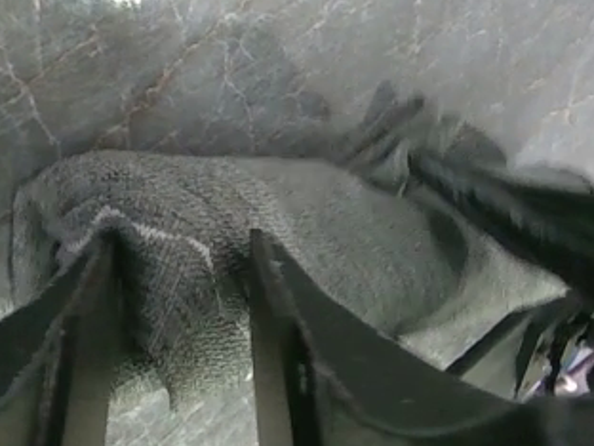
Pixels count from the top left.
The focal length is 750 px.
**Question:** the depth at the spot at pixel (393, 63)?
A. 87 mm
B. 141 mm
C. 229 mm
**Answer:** C.

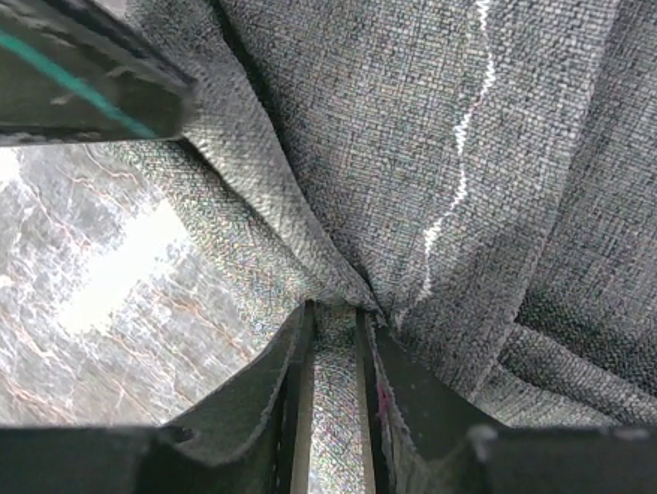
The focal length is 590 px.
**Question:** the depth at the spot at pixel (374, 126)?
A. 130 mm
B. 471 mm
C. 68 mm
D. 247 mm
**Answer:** A.

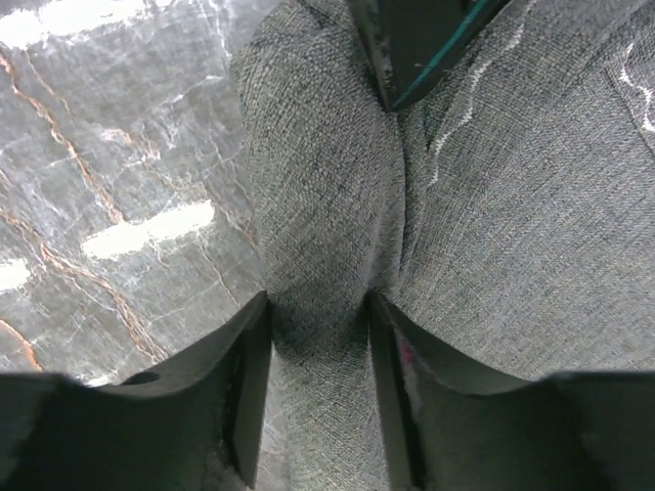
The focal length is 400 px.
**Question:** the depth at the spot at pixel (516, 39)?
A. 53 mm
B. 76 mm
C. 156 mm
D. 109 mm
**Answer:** D.

